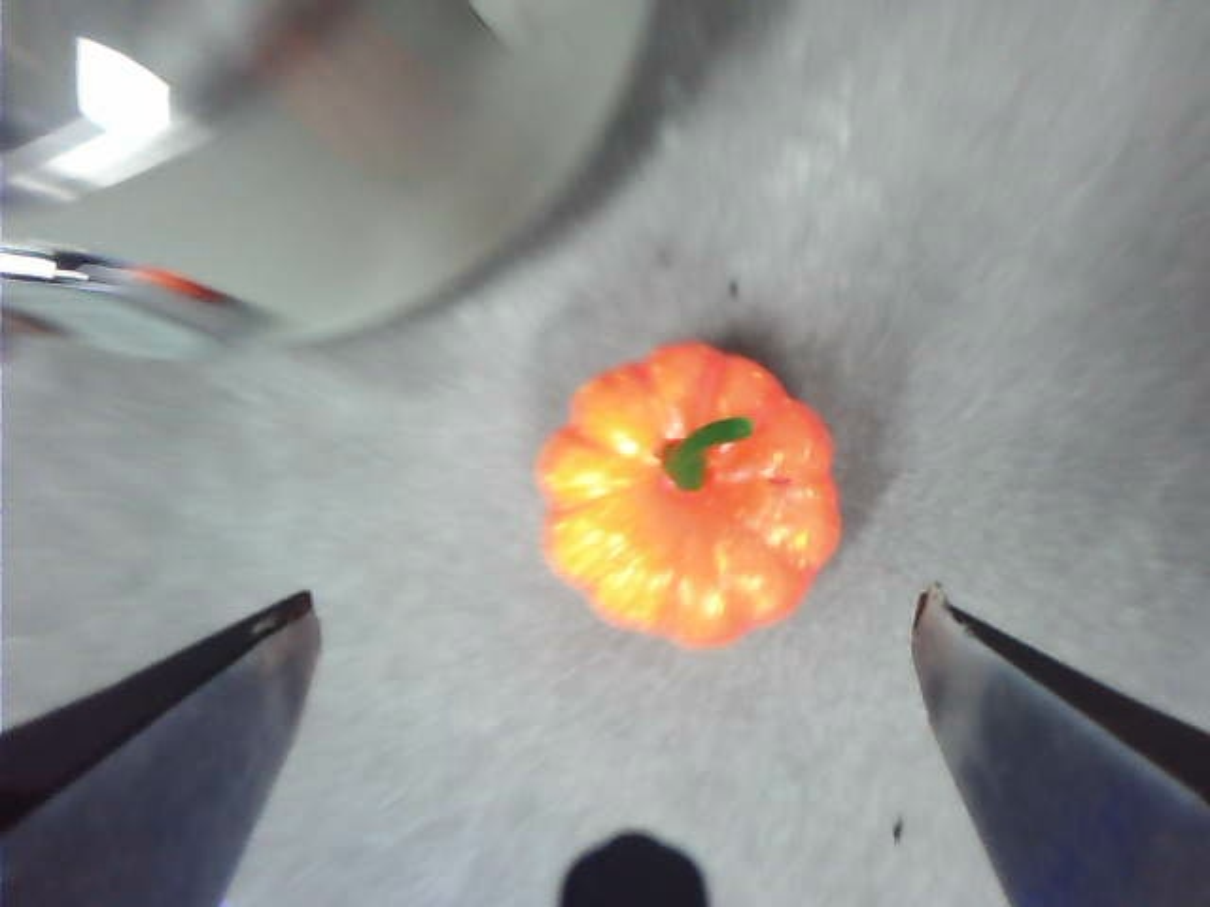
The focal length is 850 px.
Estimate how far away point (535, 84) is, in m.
0.21
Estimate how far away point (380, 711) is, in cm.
27.7
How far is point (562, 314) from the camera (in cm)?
27.5
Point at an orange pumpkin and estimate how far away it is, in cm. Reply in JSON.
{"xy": [687, 477], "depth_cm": 21.0}
